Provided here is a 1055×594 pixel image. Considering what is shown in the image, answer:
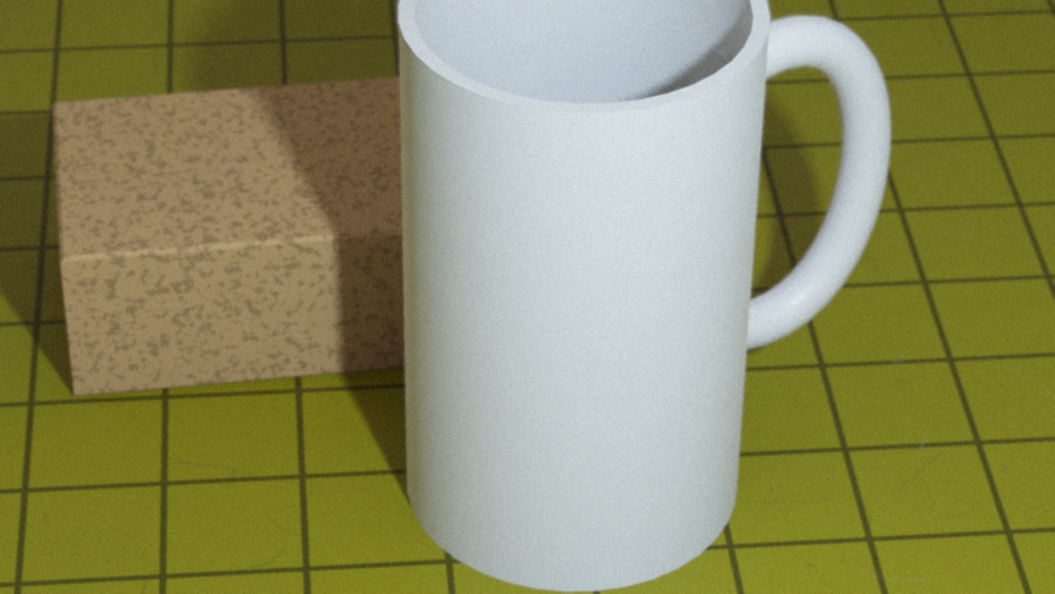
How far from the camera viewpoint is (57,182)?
62.0cm

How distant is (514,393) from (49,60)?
22.8 cm

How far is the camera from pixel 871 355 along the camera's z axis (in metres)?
0.634

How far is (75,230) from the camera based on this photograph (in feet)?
1.985

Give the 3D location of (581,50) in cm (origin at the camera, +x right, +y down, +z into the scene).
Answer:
(1.1, -4.8, 57.4)

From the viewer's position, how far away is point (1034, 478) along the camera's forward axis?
601 millimetres

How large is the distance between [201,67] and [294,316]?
0.129 m

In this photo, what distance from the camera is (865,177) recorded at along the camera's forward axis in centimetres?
58.5

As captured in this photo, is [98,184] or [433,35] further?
[98,184]

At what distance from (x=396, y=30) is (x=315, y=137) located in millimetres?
111

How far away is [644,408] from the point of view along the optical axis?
548 mm

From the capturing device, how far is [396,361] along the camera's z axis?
62.6 centimetres

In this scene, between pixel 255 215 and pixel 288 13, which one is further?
pixel 288 13

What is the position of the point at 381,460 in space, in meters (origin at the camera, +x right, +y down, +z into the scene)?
(-0.030, 0.034, 0.604)

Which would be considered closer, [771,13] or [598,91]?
[598,91]

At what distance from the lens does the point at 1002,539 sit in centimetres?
58.6

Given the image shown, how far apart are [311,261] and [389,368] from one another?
35mm
